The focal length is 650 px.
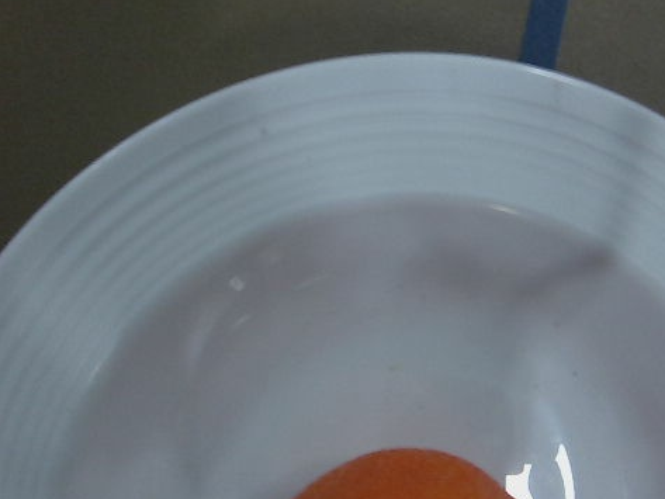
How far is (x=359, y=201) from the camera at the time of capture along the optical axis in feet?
0.461

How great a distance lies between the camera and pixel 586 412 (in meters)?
0.157

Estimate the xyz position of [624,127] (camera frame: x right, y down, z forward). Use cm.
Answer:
(6.1, -2.5, 13.4)

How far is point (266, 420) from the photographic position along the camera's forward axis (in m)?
0.160

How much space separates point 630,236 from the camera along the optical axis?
5.47 inches

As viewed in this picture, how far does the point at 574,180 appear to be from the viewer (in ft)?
0.450

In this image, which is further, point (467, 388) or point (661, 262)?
point (467, 388)

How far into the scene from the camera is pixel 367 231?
14.4 centimetres

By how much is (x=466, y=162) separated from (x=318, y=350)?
0.190ft

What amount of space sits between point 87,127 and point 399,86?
8.1cm

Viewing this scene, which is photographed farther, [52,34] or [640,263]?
[52,34]

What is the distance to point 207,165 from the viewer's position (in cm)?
13.5

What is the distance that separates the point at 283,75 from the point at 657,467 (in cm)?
12.6

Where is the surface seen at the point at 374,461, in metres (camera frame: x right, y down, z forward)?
(0.009, 0.046, 0.140)

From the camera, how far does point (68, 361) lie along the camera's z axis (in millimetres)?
138

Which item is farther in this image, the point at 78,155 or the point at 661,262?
the point at 78,155

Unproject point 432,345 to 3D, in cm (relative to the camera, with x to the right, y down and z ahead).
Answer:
(2.5, 2.3, 15.9)

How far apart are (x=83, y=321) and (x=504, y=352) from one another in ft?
0.315

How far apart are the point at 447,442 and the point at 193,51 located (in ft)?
0.381

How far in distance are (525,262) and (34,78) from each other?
0.126 m

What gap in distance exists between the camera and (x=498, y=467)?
16.2 centimetres
